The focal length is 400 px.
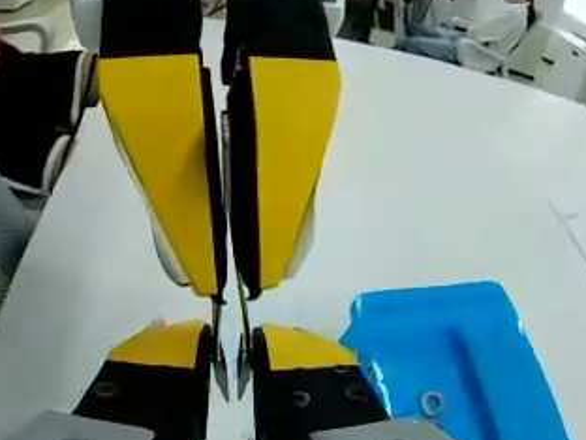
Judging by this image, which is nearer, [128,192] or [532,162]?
[128,192]

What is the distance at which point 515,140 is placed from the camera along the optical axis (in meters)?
0.576

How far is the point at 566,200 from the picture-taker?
0.480m

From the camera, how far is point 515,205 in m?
0.436

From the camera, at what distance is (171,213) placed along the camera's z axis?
0.074m

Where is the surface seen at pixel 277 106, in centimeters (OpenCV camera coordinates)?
(-0.3, -2.3, 7.8)

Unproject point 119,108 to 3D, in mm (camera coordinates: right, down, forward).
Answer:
(-34, -22, 71)

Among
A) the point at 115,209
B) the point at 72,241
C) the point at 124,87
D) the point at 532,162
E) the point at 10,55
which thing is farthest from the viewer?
the point at 10,55

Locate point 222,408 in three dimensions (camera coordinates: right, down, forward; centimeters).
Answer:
(-3.6, 11.1, 21.1)

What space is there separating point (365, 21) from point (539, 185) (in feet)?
6.317

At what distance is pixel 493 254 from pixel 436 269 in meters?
0.080

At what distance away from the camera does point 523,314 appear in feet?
1.026

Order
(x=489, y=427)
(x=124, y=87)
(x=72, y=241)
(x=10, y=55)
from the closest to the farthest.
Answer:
1. (x=124, y=87)
2. (x=489, y=427)
3. (x=72, y=241)
4. (x=10, y=55)

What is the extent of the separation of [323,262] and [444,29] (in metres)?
2.319

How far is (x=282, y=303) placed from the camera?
27.5cm

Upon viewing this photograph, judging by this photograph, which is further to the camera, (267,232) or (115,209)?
(115,209)

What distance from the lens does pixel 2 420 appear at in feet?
0.521

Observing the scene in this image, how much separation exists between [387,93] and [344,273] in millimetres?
373

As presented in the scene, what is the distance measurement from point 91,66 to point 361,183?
70.8cm

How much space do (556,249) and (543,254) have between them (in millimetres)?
32

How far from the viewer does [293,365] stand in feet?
0.299

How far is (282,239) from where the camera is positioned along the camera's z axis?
77 millimetres

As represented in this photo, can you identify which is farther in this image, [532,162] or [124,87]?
[532,162]
